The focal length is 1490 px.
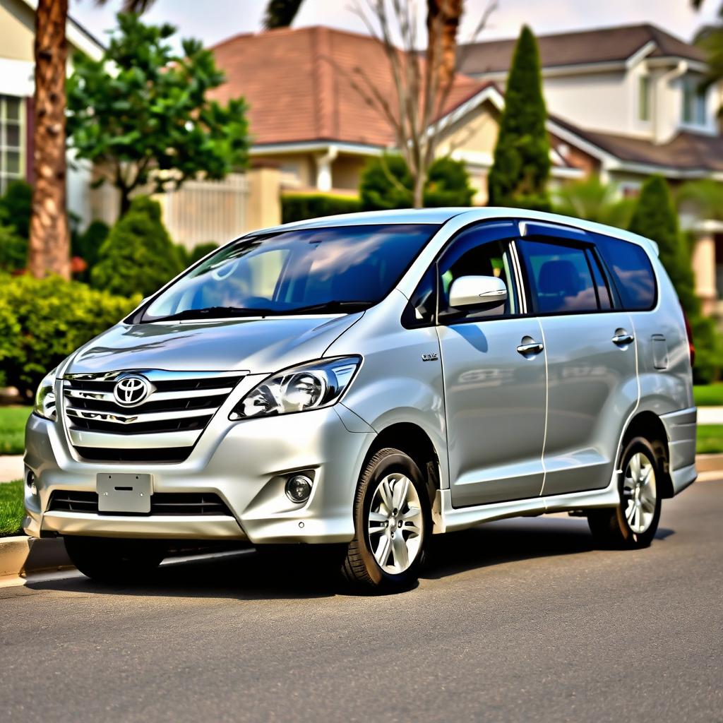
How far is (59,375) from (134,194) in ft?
61.8

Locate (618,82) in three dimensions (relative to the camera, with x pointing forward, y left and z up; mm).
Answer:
(51656, -8918, 9652)

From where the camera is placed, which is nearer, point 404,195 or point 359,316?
point 359,316

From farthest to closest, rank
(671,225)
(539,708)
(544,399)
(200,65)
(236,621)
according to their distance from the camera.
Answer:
(671,225), (200,65), (544,399), (236,621), (539,708)

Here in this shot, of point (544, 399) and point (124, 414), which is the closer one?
point (124, 414)

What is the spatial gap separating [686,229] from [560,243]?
39.3 meters

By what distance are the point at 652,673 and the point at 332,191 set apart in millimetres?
27792

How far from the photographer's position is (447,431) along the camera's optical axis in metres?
8.02

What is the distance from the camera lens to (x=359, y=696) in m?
5.59

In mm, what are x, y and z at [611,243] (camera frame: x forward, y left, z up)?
(10156, -1705, 801)

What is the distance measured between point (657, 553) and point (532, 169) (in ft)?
66.5

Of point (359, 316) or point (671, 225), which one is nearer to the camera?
point (359, 316)

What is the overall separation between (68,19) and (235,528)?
18.9 metres

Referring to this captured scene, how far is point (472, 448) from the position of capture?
8.24 m

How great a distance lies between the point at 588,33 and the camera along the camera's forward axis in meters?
54.8

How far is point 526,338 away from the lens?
28.6ft

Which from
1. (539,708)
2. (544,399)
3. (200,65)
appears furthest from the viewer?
(200,65)

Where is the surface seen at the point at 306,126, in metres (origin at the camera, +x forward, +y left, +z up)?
(36.19, 1.33, 5.70)

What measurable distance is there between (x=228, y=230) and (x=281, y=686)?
2248 cm

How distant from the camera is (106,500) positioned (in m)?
7.40

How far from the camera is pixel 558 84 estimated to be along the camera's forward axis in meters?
53.7

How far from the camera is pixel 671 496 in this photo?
1017 centimetres

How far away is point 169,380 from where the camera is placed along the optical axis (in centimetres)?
730
